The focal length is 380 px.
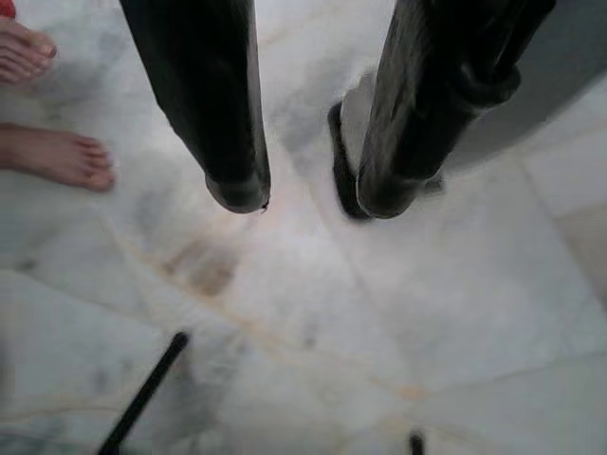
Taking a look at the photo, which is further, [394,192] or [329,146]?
[329,146]

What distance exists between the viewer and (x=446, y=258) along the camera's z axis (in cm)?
59.1

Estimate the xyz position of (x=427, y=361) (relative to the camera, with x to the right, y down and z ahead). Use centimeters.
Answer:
(19.2, 20.4, 58.5)

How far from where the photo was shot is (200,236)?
613mm

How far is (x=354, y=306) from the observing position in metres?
0.59

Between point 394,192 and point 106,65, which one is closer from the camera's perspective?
point 394,192

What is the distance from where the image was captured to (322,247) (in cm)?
60.0

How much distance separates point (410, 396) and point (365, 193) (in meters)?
0.57

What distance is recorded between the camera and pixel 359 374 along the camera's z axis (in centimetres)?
59.0

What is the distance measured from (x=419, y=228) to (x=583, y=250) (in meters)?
0.25

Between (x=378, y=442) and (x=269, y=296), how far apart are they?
28.6cm

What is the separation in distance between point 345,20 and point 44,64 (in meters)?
0.47

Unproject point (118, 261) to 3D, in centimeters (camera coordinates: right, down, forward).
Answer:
(-31.0, 4.9, 61.9)

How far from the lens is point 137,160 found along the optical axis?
2.049 feet

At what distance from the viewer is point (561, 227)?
57.9cm

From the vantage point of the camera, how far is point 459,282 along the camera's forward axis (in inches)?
23.11

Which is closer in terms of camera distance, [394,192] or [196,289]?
[394,192]

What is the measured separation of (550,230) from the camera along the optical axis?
580 mm

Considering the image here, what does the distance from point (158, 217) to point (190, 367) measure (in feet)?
0.82

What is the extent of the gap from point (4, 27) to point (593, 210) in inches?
34.92

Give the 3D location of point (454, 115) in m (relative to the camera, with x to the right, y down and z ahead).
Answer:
(0.025, -0.019, 0.062)
